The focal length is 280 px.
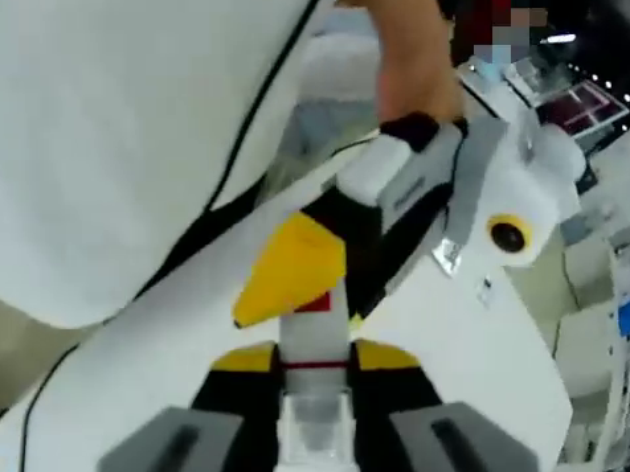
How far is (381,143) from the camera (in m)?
0.108

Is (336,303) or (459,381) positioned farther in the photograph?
(459,381)

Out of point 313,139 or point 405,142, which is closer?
point 405,142

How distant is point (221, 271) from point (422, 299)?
283mm

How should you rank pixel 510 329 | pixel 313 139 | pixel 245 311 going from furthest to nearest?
pixel 313 139
pixel 510 329
pixel 245 311

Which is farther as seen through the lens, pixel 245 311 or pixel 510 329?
pixel 510 329

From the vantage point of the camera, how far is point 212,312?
26.6 centimetres

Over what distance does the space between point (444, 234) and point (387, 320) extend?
210 mm

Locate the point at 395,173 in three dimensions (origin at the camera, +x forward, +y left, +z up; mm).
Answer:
(100, -30, 23)

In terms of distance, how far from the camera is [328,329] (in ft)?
0.356

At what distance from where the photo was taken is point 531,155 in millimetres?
105

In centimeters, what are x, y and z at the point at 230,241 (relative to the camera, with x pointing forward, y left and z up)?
(30.3, 9.5, -0.7)

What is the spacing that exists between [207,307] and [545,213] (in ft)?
0.956

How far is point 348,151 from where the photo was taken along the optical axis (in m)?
0.433

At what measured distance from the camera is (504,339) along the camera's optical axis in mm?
433

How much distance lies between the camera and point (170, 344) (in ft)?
0.773

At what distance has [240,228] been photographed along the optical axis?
1.028 ft

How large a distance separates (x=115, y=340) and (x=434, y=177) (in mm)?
304

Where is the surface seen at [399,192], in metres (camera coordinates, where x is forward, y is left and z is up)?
(0.107, -0.034, 0.017)

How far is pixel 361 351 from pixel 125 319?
24.9 centimetres

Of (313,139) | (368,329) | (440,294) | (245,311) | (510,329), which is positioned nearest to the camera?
(245,311)

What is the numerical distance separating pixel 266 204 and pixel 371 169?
0.250 meters

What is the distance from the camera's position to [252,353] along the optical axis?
9.7 centimetres
